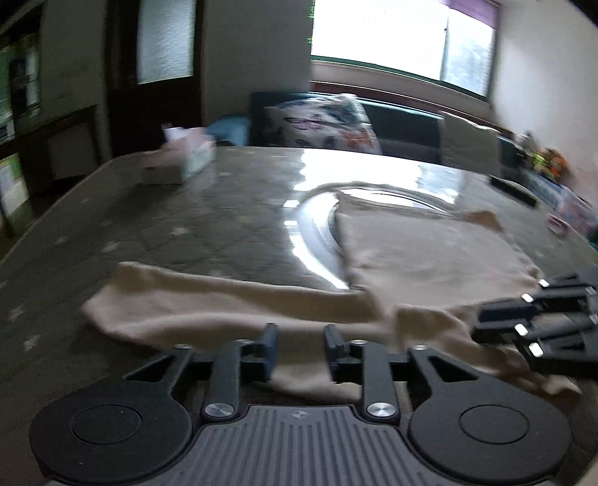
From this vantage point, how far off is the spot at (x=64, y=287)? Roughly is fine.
That's 8 in.
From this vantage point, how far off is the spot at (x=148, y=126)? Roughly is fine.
That's 73 in.
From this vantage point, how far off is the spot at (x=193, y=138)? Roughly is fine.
That's 17 in.
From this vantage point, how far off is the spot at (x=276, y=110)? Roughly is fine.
That's 58 in.
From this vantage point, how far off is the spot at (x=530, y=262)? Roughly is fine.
That's 12 in.
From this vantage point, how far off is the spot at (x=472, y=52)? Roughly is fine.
That's 76 in.
